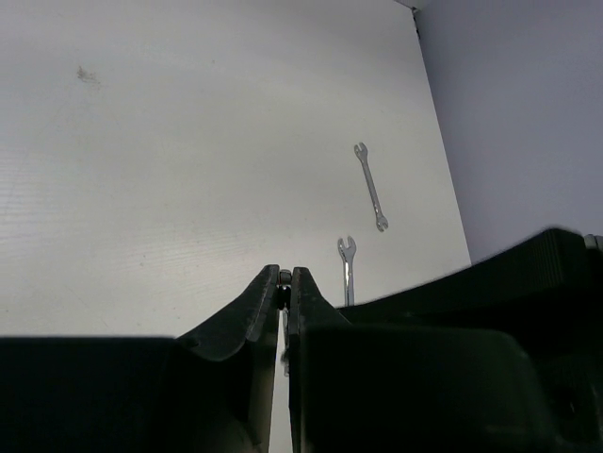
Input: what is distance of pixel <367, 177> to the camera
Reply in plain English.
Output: 21.6 in, roughly.
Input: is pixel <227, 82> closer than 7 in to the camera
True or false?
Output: false
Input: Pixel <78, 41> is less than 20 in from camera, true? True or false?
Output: true
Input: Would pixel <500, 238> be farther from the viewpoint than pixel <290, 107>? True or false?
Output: true
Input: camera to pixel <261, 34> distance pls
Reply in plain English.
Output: The depth is 18.6 in.
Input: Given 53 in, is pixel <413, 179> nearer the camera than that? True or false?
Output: true
